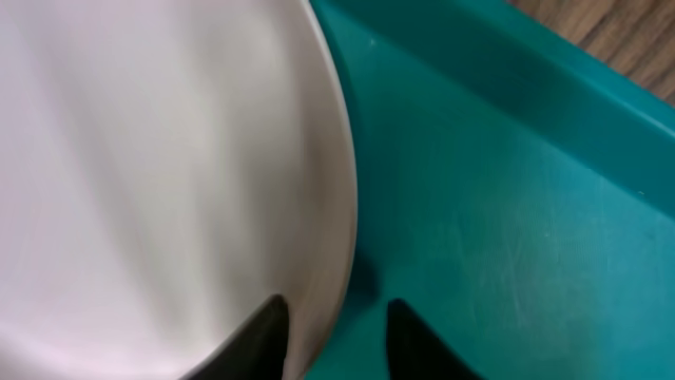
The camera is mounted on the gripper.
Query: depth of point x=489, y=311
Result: It's roughly 0.105m from the lens.
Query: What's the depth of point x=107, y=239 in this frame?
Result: 0.106m from the camera.
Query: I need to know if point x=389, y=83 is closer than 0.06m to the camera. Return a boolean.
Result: false
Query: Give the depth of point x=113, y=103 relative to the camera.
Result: 0.093m from the camera.
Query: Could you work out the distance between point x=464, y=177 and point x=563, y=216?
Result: Close to 0.029m.
